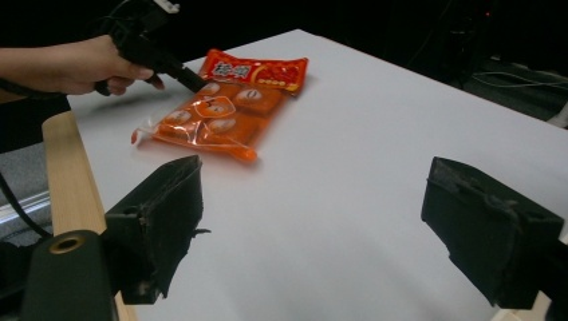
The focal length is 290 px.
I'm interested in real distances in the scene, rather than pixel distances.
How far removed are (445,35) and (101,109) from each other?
5.080 feet

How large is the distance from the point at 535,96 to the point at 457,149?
1.741m

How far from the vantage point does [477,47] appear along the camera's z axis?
4.800ft

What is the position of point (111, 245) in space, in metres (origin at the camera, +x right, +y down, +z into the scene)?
(-0.038, 0.019, 0.065)

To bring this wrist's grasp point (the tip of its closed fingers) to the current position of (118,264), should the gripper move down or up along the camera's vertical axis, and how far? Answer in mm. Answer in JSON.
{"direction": "down", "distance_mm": 17}

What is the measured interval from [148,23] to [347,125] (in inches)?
11.68

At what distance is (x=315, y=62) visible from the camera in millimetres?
553

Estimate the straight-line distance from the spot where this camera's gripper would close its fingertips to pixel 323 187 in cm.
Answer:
20.2

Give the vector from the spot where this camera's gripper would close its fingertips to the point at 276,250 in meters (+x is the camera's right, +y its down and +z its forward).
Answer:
(-0.015, 0.073, 0.144)

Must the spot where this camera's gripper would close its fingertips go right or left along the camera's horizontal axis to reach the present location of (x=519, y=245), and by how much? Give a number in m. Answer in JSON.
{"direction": "right", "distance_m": 0.042}

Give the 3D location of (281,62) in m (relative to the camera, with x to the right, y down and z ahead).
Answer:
(-0.002, -0.159, 0.474)

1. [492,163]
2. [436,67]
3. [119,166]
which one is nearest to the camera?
[492,163]

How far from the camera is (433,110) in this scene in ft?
1.350

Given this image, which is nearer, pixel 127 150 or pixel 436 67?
pixel 127 150

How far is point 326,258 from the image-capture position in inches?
9.77

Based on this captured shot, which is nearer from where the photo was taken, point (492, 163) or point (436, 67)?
point (492, 163)

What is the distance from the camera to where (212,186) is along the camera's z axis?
319 millimetres

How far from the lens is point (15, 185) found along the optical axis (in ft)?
4.075

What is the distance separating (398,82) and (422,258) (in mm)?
323

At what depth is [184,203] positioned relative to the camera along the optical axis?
81mm

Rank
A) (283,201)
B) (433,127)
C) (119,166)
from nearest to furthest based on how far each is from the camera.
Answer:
(283,201) < (119,166) < (433,127)

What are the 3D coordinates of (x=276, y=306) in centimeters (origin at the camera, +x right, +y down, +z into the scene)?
(-0.5, 11.2, 22.1)

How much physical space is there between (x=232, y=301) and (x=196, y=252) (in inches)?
2.30

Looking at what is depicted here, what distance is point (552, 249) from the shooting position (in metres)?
0.062

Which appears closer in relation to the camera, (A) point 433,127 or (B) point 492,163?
(B) point 492,163

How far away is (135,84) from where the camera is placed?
513 millimetres

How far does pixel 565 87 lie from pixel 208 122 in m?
2.125
